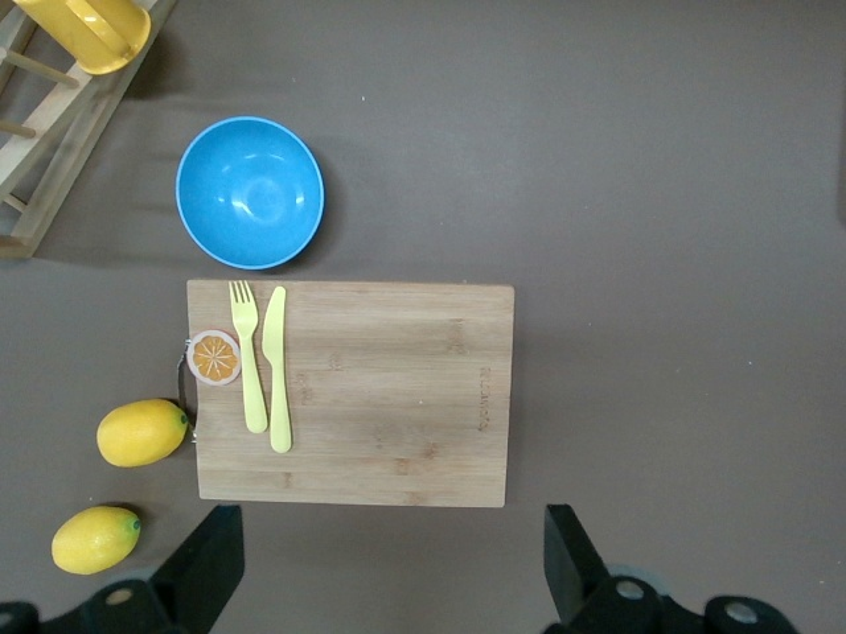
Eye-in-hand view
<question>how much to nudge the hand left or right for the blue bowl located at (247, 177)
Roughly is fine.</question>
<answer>left 164 millimeters</answer>
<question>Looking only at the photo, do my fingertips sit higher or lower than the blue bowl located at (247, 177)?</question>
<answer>lower</answer>
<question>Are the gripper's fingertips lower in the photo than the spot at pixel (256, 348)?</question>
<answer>yes</answer>
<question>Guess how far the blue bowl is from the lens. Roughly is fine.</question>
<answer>495 millimeters</answer>
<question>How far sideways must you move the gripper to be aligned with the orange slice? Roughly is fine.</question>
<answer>left 208 millimeters</answer>
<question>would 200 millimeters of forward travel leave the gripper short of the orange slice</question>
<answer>yes</answer>
